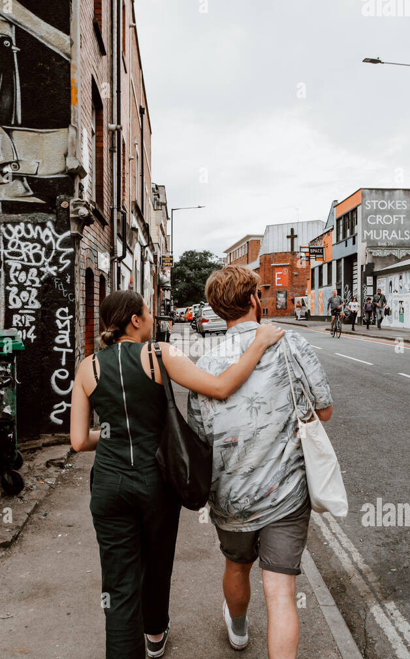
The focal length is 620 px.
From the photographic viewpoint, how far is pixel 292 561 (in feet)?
8.16

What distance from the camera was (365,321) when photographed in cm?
3618

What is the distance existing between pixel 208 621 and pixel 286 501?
1350mm

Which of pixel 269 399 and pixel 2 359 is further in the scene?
pixel 2 359

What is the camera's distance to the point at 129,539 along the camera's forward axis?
255cm

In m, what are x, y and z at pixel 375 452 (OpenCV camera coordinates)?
(2.05, 1.47, 7.36)

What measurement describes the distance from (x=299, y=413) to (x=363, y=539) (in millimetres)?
2727

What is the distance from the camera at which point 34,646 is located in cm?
317

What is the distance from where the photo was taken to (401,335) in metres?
27.0

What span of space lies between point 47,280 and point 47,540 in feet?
13.0

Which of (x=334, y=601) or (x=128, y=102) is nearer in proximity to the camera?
(x=334, y=601)

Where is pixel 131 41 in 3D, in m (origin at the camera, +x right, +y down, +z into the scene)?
(-2.34, -9.12, 20.53)

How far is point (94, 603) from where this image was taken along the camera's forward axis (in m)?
3.64

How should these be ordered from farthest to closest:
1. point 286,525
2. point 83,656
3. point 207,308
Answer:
point 207,308 → point 83,656 → point 286,525

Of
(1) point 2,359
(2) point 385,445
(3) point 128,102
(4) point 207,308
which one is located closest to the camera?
(1) point 2,359

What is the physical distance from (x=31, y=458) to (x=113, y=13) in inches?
394

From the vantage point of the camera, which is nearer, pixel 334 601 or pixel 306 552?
pixel 334 601

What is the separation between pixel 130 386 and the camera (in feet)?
8.37

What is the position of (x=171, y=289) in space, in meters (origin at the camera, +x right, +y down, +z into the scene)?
(-3.98, -4.69, 74.13)

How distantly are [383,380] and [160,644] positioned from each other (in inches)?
420

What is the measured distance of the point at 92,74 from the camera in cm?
1020

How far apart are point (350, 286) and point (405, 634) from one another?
42922 millimetres

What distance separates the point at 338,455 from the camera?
7.16m
